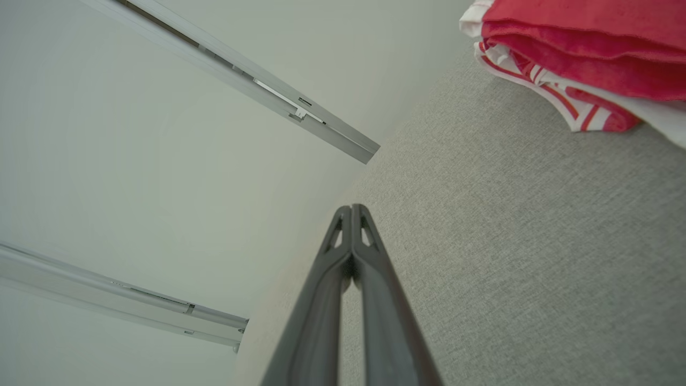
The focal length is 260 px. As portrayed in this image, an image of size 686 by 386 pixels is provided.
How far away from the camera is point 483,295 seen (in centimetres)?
17.3

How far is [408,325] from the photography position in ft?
0.190

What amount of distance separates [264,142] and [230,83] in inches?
6.78

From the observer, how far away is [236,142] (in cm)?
75.3

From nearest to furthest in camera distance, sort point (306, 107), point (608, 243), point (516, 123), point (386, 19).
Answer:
1. point (608, 243)
2. point (516, 123)
3. point (386, 19)
4. point (306, 107)

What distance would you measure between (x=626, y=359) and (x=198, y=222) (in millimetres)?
1018

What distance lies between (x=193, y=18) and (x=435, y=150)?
0.628 meters

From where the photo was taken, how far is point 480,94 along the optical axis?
267 millimetres

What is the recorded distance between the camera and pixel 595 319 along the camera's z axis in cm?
12.3

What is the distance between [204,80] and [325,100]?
306 millimetres

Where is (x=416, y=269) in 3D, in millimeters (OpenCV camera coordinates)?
(64, 69, 229)

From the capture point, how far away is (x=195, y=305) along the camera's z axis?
46.19 inches

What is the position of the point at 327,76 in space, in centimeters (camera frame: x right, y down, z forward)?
(-3.7, -28.4, 65.6)

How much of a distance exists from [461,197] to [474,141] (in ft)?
0.191

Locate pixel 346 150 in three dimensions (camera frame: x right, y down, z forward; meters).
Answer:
(0.012, -0.118, 0.777)

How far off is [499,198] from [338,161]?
2.037 feet

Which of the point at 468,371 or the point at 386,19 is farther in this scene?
the point at 386,19

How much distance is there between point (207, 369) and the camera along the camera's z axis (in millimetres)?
1089

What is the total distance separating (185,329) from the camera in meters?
1.114

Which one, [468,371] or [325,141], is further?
[325,141]

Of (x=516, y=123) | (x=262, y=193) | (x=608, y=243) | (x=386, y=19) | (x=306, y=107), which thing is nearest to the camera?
(x=608, y=243)

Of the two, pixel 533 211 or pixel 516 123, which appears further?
pixel 516 123

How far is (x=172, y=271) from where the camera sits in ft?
3.426
